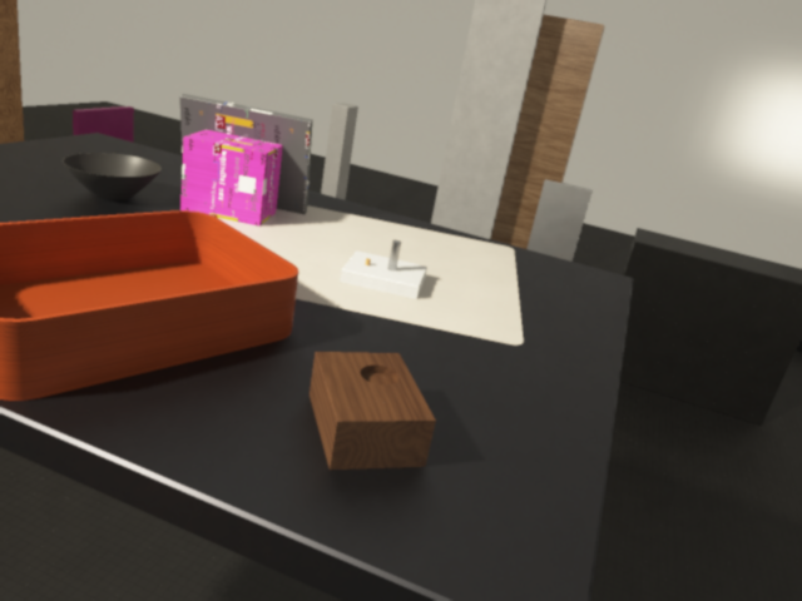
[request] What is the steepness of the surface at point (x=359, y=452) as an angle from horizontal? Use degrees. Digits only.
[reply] 90
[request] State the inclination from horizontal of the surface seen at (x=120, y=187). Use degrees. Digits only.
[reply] 49
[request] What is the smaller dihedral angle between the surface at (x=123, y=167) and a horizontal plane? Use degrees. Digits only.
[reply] 50
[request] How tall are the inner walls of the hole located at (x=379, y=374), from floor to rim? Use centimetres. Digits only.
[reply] 0.6
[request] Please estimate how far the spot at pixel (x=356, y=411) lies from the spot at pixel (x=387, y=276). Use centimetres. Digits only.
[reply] 28.8
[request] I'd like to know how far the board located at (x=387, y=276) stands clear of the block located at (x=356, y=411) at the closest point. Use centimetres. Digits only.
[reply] 19.0
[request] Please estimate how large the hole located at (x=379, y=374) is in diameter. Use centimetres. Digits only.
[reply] 2.6
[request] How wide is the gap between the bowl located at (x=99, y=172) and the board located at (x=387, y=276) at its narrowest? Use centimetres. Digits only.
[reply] 26.2
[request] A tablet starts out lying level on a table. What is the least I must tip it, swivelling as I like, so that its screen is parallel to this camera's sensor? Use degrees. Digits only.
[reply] 67
